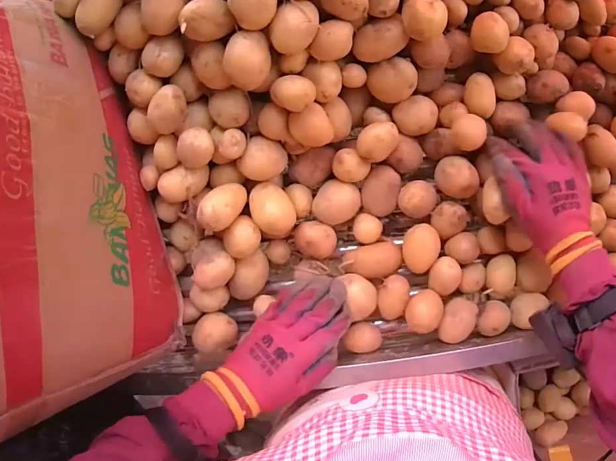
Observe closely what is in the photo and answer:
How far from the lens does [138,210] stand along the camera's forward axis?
0.389 m

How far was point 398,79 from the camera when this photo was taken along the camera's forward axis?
39.0 cm

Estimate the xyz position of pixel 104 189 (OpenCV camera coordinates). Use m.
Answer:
(-0.180, -0.036, 0.321)

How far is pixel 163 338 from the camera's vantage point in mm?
403

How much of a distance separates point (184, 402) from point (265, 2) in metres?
0.360

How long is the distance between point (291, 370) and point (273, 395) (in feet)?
0.109

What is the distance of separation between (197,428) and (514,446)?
29.2 centimetres

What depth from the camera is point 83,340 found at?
0.950 feet

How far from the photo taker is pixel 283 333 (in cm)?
40.2

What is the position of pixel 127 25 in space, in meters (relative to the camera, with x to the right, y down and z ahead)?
(-0.188, -0.201, 0.337)

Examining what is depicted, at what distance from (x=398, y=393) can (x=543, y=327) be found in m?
0.159

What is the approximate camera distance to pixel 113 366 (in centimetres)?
32.5

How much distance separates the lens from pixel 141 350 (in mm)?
361

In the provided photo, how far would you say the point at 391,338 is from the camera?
473 millimetres

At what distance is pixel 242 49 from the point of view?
338mm

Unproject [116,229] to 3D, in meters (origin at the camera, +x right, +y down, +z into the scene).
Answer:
(-0.171, -0.002, 0.331)

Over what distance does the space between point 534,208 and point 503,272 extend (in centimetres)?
10.5

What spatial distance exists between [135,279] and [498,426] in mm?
369
